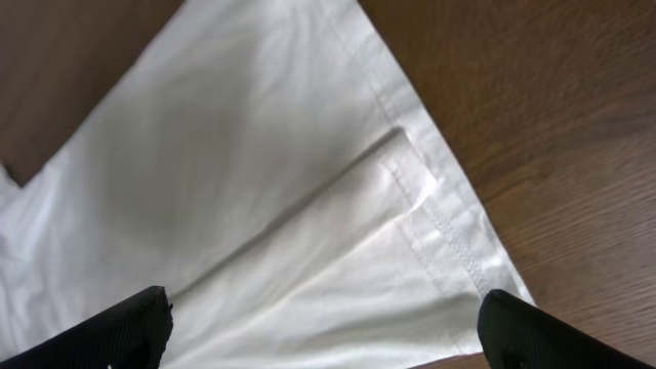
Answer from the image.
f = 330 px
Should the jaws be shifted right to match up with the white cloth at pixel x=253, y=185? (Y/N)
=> N
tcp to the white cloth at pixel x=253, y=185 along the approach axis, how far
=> 145 millimetres
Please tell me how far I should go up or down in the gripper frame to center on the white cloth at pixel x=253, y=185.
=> down by 30 millimetres
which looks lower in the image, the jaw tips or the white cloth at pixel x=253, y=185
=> the jaw tips
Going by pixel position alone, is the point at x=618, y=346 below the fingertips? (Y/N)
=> Y
